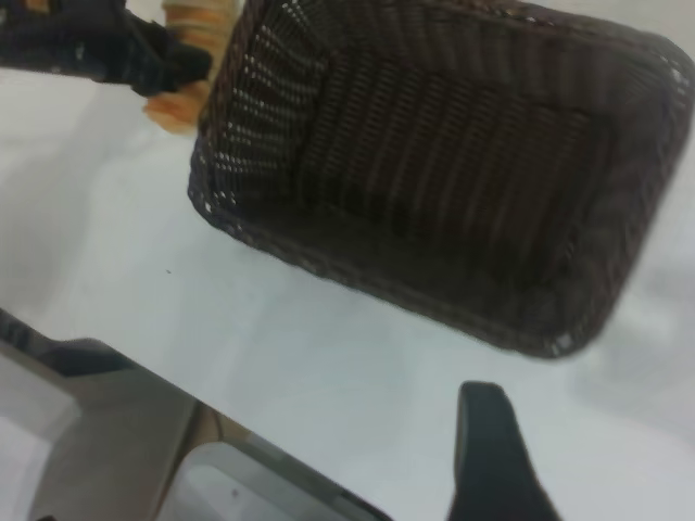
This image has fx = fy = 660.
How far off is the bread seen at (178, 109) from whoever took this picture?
Approx. 556 millimeters
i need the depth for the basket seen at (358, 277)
Approx. 425 millimeters
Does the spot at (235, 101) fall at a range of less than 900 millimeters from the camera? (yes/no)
Yes
